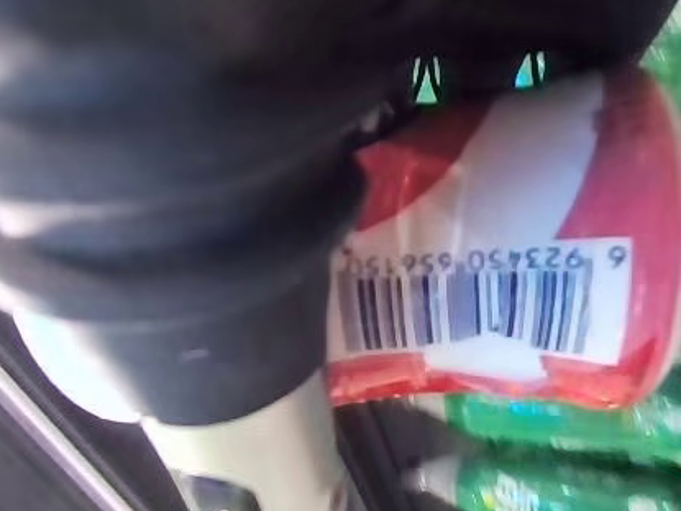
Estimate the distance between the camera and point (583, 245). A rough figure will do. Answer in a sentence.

That's 0.08 m.

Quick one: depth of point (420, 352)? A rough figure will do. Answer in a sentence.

It's 0.09 m away.

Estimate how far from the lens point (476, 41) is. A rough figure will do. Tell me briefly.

Maybe 0.09 m.

